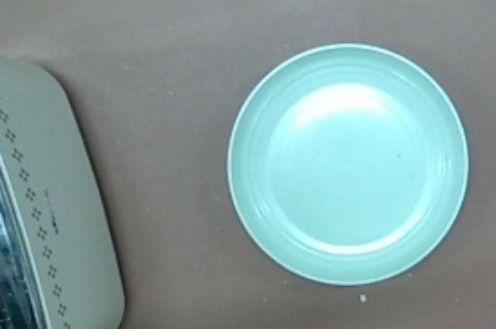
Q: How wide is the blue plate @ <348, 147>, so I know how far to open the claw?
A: about 19.8 centimeters
